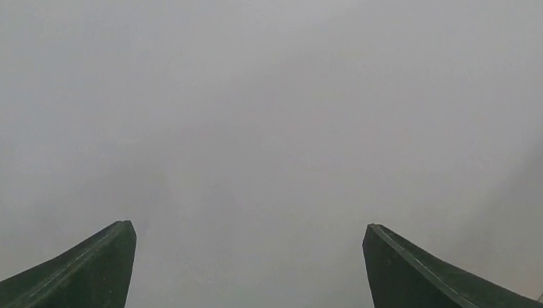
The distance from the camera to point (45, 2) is 240 millimetres.
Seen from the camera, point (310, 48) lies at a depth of 320 millimetres.
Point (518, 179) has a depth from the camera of 516 millimetres.
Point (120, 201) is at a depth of 319 millimetres.
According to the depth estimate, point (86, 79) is 268 millimetres from the camera.
